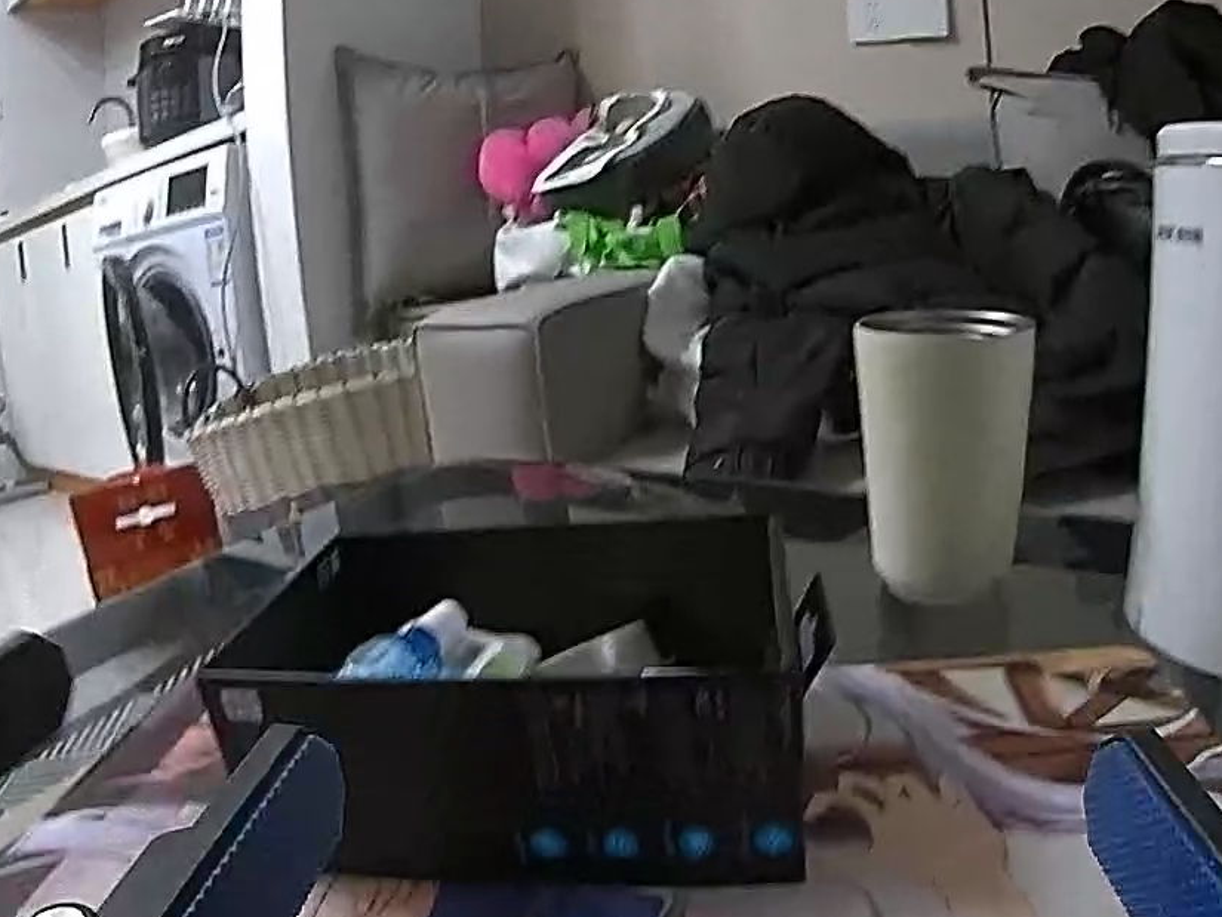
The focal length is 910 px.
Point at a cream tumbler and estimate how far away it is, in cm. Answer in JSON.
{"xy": [948, 377], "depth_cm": 38.2}
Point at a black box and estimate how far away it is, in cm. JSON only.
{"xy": [659, 778], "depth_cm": 23.7}
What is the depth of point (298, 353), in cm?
148.3
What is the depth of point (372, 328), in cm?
154.2
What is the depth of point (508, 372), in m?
0.937
